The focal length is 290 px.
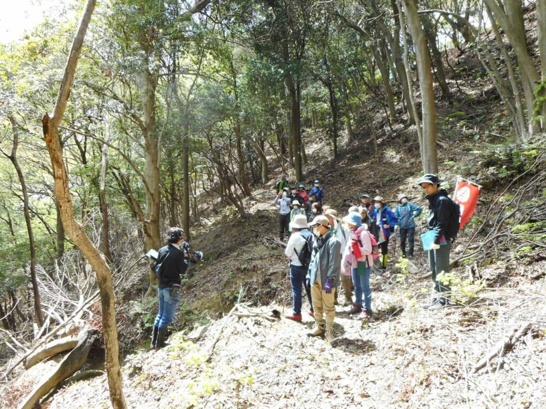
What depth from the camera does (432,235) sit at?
4.41m

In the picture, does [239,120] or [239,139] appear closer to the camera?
[239,120]

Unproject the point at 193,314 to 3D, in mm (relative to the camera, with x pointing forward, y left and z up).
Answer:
(8608, 2330, -3240)

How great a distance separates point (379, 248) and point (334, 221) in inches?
128

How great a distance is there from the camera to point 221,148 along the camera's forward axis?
54.1ft

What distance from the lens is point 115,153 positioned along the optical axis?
16244mm

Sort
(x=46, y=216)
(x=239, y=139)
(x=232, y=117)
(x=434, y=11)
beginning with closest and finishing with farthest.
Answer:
(x=434, y=11)
(x=232, y=117)
(x=239, y=139)
(x=46, y=216)

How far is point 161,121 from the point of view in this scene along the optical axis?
1201 cm

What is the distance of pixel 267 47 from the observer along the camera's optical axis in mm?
14440

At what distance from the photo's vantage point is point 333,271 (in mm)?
4317

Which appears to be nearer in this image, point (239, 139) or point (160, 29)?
point (160, 29)

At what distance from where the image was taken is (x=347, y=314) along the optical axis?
5468 millimetres

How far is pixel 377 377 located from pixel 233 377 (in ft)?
5.90

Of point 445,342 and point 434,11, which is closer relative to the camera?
point 445,342

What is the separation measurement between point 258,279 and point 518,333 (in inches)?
257

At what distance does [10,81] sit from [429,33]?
1762 cm

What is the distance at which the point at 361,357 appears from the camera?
13.1ft

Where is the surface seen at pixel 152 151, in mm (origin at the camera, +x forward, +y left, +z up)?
(11019, 4547, 1986)

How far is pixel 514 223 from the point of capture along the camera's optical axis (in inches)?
218

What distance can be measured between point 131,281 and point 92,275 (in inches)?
120

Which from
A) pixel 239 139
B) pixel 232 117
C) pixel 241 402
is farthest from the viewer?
pixel 239 139

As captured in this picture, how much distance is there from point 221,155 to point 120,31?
372 inches

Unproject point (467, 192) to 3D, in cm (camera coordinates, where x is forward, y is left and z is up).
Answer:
(491, -326, 20)
